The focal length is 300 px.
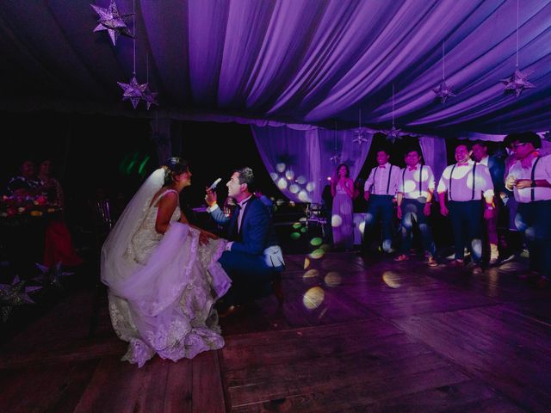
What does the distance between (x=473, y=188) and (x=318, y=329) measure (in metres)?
3.32

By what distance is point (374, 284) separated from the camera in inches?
144

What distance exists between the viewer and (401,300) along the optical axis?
10.1 ft

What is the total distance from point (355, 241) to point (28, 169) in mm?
5908

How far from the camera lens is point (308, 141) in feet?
25.1

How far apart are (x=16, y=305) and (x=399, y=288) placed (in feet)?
13.3

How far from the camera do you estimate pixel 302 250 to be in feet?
19.6

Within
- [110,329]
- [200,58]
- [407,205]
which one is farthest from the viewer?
[407,205]

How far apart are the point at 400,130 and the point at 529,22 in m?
4.43

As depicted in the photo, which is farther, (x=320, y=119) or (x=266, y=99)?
(x=320, y=119)

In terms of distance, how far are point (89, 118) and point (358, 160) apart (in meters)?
6.49

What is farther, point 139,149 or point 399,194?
point 139,149

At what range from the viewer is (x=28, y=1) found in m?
3.03

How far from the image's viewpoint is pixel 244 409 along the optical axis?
4.90 feet

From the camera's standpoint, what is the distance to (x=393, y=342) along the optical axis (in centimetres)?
218

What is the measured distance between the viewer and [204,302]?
2.33 m

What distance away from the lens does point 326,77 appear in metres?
4.85

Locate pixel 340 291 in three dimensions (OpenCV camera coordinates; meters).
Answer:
(0.74, 0.97, 3.41)

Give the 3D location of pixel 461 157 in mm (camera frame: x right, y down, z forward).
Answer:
(2695, -719, 4336)

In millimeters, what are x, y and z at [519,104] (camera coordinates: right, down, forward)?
(5331, -2228, 6520)

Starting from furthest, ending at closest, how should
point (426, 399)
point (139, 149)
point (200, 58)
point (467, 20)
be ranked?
point (139, 149) > point (200, 58) > point (467, 20) > point (426, 399)

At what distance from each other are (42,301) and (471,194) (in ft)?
18.2

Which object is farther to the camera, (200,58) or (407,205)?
(407,205)
